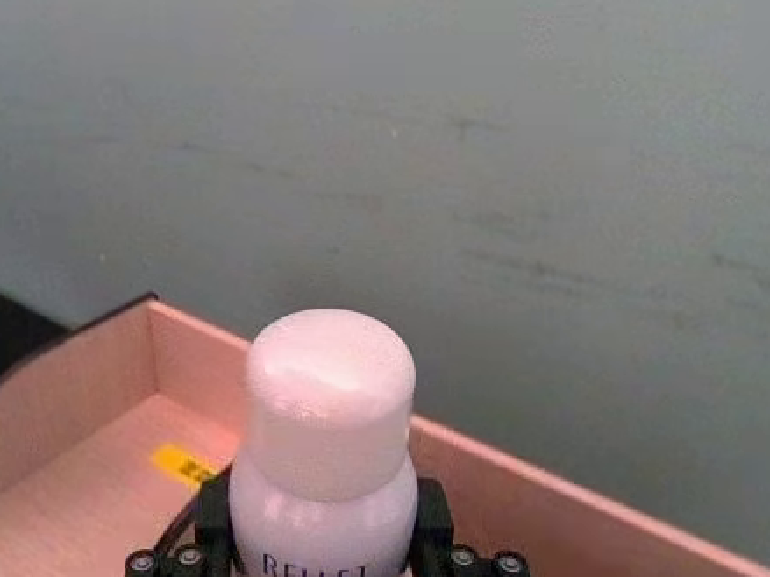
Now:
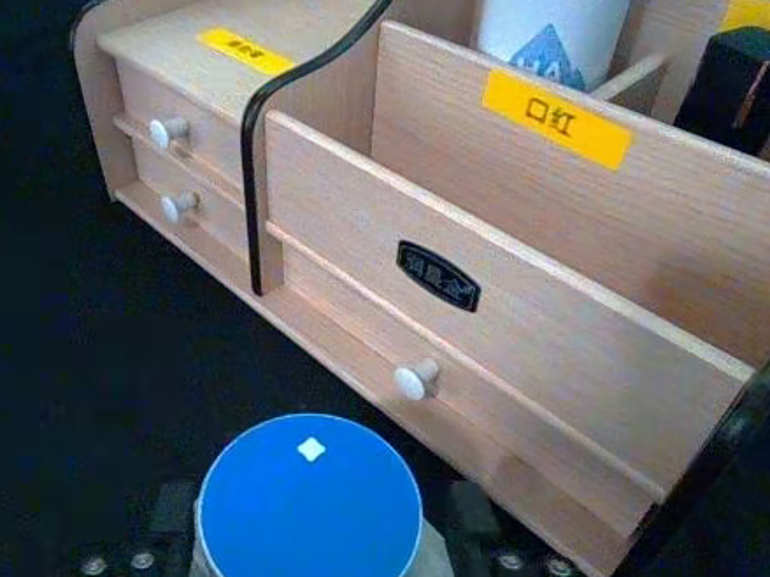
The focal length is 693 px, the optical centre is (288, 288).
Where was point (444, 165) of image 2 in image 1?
out of view
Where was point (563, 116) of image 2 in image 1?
out of view
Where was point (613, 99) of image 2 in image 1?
out of view
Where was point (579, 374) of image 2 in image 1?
out of view
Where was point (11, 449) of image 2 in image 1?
out of view
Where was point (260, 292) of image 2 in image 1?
out of view
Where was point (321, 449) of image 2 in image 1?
out of view
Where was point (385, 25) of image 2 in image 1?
out of view
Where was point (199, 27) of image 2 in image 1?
out of view
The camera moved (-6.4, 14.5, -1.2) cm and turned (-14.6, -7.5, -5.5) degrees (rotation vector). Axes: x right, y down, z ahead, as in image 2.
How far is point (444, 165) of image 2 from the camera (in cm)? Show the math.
Match in image 1: out of view, so can't triangulate
Estimated depth ≈ 25.9 cm
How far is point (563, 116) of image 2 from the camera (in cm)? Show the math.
Match in image 1: out of view, so can't triangulate
Estimated depth ≈ 21.1 cm
